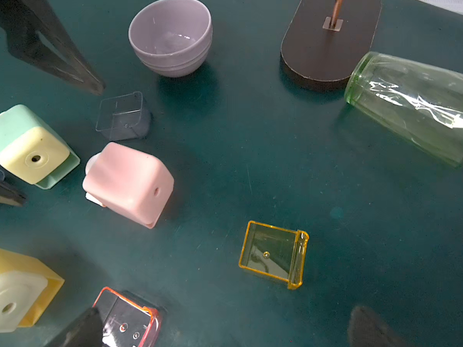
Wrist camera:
how much further forward from fingertips to the yellow tray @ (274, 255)
A. 0.27 meters
B. 0.15 meters
C. 0.08 meters
B
what in-plane offset gets the end effector aligned with the lilac bowl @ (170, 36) in the wrist cam view
A. right: 0.08 meters, up: 0.09 meters
B. right: 0.08 meters, down: 0.09 meters
C. left: 0.08 meters, down: 0.09 meters
D. left: 0.08 meters, up: 0.09 meters
D
What's the camera's distance to the lilac bowl?
A. 0.40 meters
B. 0.86 meters
A
